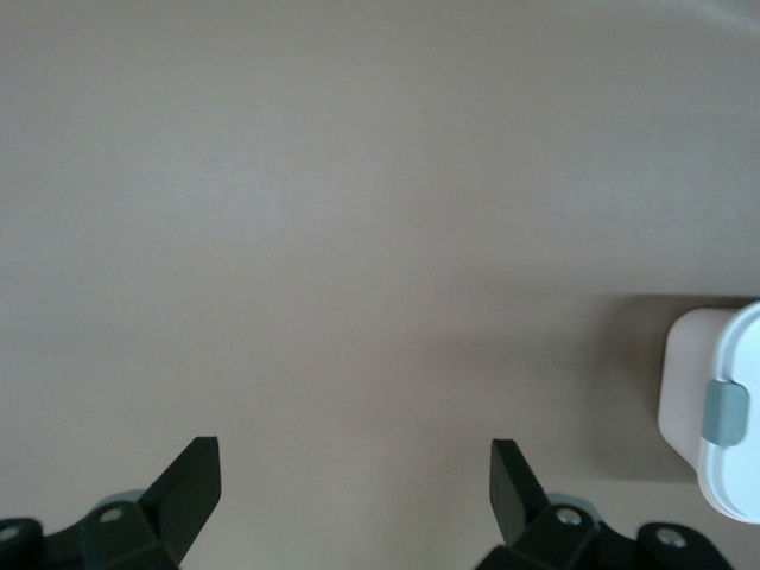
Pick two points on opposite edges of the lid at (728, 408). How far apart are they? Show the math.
Physical span ~ 21.0 cm
Opposite edges: (728, 323), (728, 514)
Span in pixels = 514 - 323 = 191 px
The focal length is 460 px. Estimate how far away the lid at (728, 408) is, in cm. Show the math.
Distance from the camera = focal length * physical span / span in pixels = 460 * 21.0 / 191 = 50.6 cm
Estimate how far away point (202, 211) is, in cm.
61.3
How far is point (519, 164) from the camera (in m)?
0.590
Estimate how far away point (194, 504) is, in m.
0.132
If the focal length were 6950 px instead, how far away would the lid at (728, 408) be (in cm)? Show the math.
Distance from the camera = focal length * physical span / span in pixels = 6950 * 21.0 / 191 = 764.1 cm
